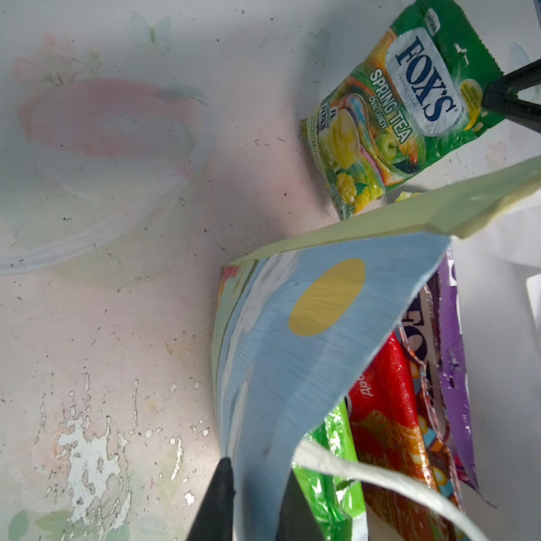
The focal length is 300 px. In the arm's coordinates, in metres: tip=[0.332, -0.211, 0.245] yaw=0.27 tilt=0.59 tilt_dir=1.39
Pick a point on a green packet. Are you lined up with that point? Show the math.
Green packet: pixel (391, 116)
Going straight down, the gripper lands at: (251, 461)
Offset right in the picture ≈ 0.157 m
Offset up in the picture ≈ 0.196 m
Picture right, in the arm's axes = (cos(yaw), sin(yaw)) = (cos(0.27), sin(0.27)) = (0.964, 0.267)
Picture up, in the arm's axes = (-sin(yaw), cos(yaw)) = (-0.267, 0.964)
Move = offset right × picture right + offset up × picture up = 0.157 × (0.964, 0.267) + 0.196 × (-0.267, 0.964) = (0.099, 0.231) m
New position = tip + move = (0.332, -0.211) + (0.099, 0.231) = (0.431, 0.020) m
Distance to move = √(0.099² + 0.231²) = 0.251 m
Lined up (within 0.02 m)? 0.251 ≥ 0.02, so no
